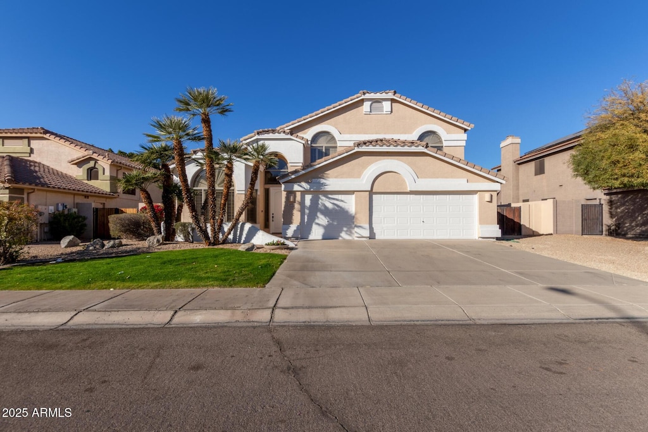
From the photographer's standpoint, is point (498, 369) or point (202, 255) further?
point (202, 255)

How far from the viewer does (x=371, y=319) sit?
523 centimetres

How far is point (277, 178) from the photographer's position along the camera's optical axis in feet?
54.1

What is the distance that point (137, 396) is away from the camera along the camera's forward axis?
123 inches

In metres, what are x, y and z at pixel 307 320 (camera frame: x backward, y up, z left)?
(-5.18, -1.73, 0.27)

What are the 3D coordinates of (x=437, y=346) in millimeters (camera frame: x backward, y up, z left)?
(-4242, -1771, -1536)

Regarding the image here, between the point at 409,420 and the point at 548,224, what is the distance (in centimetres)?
2090

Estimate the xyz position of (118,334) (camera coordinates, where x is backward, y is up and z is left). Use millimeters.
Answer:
(-4664, -1768, 3053)

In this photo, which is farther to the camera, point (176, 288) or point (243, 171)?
point (243, 171)

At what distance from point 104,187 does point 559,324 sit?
82.7 feet

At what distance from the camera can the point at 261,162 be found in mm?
13438

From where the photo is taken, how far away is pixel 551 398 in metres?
3.11

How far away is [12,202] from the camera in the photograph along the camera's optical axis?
35.3 feet

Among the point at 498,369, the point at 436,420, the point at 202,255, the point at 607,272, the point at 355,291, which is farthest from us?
the point at 202,255

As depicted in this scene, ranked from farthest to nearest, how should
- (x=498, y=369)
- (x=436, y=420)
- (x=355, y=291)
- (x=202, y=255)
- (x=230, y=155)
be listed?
(x=230, y=155), (x=202, y=255), (x=355, y=291), (x=498, y=369), (x=436, y=420)

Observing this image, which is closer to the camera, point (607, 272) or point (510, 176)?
point (607, 272)

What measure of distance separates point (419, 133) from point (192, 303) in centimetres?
1796

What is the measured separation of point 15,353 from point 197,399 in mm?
2901

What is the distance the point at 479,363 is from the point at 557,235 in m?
18.4

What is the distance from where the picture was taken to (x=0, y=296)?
636 centimetres

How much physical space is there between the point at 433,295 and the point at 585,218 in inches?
723

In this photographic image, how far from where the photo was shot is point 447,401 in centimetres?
305

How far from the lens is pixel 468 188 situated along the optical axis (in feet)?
52.0
